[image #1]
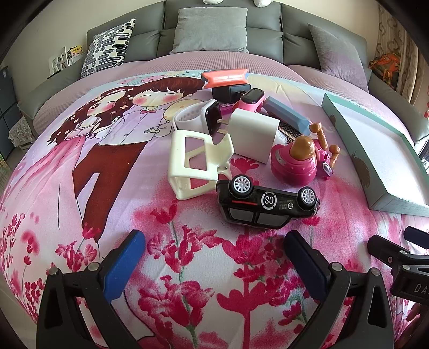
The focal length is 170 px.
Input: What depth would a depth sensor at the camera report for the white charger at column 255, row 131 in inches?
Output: 5.1
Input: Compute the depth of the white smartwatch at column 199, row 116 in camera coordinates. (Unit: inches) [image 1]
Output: 6.1
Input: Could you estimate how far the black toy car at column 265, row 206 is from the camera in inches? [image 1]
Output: 3.6
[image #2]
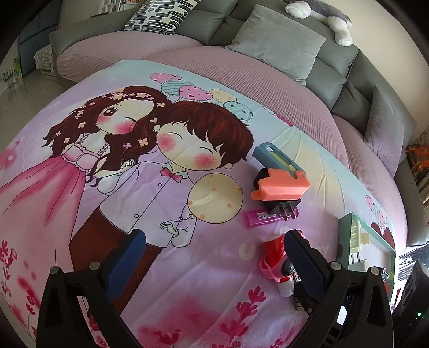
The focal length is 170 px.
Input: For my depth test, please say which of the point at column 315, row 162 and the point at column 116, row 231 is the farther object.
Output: point at column 315, row 162
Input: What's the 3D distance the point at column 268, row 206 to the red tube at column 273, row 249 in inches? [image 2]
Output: 2.0
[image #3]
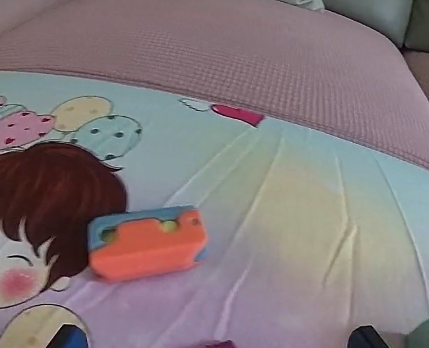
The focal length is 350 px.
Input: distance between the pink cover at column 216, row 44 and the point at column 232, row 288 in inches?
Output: 13.8
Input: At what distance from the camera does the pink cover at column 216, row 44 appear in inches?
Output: 17.6
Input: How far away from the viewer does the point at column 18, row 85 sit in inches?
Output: 13.4
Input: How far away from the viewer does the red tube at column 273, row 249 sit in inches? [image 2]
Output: 5.8
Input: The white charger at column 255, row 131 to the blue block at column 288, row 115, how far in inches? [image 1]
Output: 2.9
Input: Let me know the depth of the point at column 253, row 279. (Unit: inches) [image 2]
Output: 5.9
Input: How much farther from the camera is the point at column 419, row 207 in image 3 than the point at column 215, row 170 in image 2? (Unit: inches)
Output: 2.4
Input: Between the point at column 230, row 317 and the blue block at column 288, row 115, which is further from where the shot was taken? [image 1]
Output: blue block at column 288, row 115
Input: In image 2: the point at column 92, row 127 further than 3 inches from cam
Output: yes
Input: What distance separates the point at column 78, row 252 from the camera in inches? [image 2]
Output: 4.3
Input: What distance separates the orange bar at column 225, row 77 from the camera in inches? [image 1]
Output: 7.1
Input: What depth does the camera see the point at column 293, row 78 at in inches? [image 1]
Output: 16.4
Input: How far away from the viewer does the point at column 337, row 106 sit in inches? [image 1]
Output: 9.0
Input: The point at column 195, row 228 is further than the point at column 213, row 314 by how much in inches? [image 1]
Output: 1.5
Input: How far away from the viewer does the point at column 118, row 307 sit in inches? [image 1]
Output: 2.7
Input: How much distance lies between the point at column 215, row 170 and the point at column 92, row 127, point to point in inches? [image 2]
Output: 7.3
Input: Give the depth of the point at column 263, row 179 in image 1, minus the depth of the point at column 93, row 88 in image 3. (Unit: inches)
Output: -8.0
